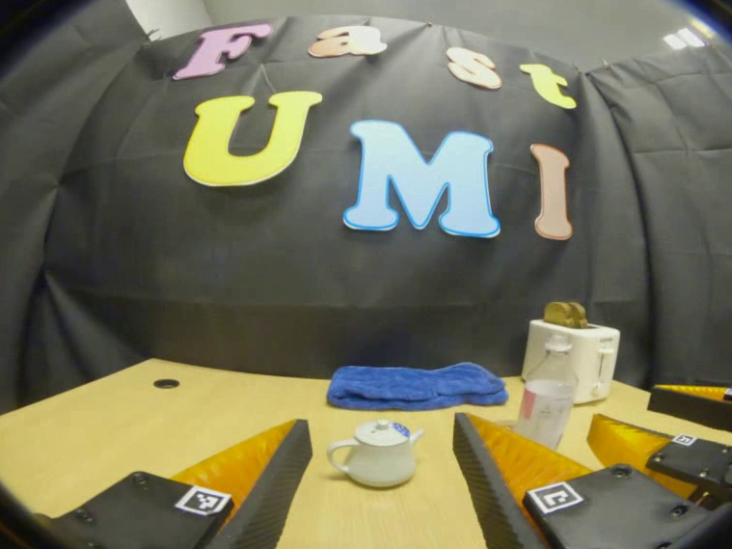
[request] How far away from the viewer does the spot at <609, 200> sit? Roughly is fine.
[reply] The camera is 28 in from the spot at <609, 200>.
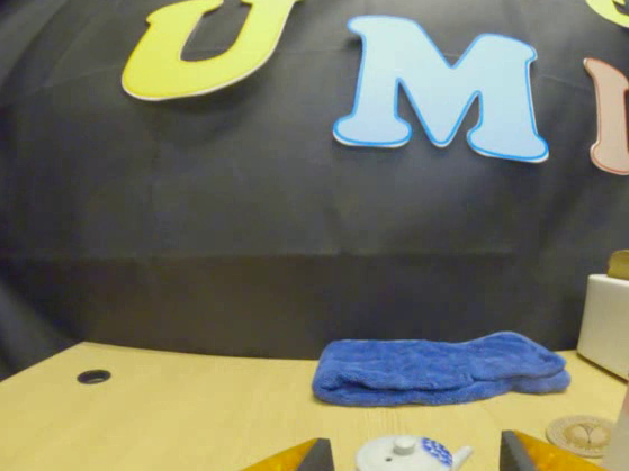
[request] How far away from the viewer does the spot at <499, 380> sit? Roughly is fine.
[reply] The camera is 15 in from the spot at <499, 380>.
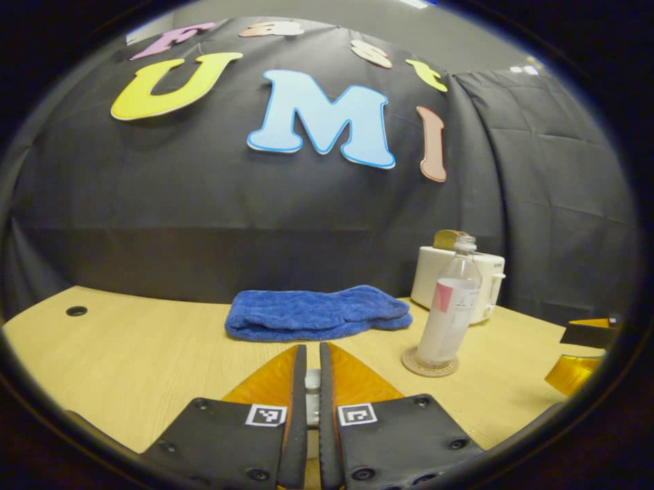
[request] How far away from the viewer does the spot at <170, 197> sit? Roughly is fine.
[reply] The camera is 14 in from the spot at <170, 197>.
